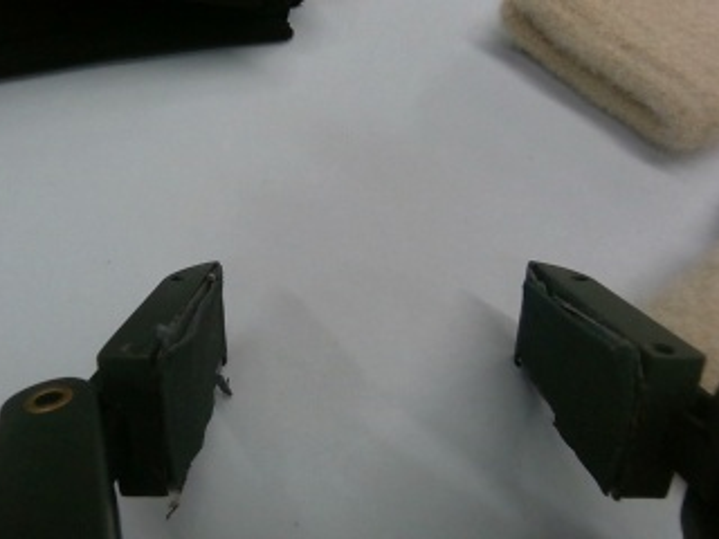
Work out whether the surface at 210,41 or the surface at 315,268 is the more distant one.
The surface at 210,41.

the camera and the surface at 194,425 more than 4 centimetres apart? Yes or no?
Yes.

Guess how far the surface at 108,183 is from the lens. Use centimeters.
About 13 centimetres.

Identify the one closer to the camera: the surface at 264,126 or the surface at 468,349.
The surface at 468,349.

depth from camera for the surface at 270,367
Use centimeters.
About 11 centimetres.

